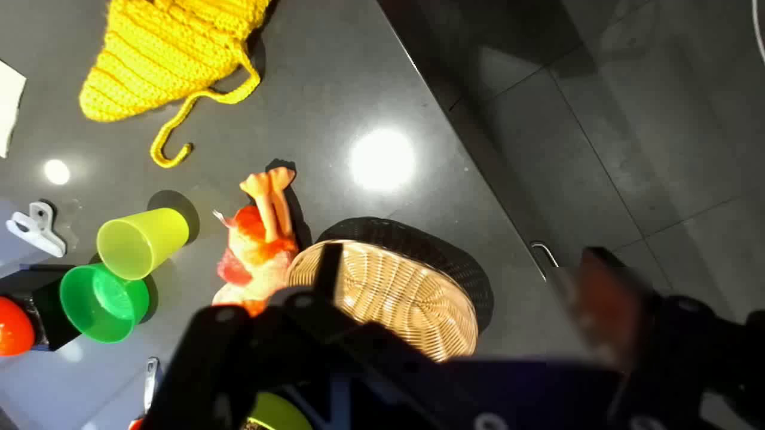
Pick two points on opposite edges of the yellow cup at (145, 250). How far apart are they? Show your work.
Real size ~ 7.3 cm
Edges: (136, 214), (151, 272)
Size in the image = sqrt((151 - 136)**2 + (272 - 214)**2) = 60 px
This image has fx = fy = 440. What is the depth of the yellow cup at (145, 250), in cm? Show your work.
Depth = focal length * real size / size in the image = 440 * 7.3 / 60 = 53.5 cm
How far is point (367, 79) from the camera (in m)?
0.468
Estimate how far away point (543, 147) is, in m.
1.387
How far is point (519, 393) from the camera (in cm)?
8.5
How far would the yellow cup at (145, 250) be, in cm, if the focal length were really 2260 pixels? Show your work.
Depth = focal length * real size / size in the image = 2260 * 7.3 / 60 = 275.0 cm
